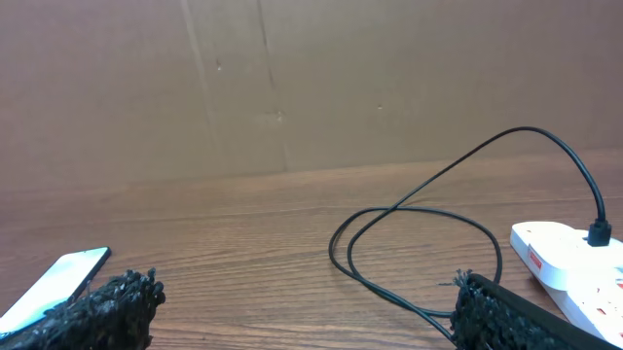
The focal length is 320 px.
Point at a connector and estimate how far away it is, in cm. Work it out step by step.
Pixel: (600, 229)
Endpoints: (599, 220), (599, 246)
Span in the image = 246 - 220 = 26 px
Actual span ~ 2.2 cm
Depth = focal length * actual span / span in the image = 320 * 2.2 / 26 = 27.1 cm
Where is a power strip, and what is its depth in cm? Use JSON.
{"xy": [576, 268], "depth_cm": 25.7}
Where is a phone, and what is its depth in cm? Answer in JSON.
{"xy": [61, 283], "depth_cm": 40.1}
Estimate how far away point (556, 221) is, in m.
0.385
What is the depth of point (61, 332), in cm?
6.0
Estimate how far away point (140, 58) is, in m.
0.599
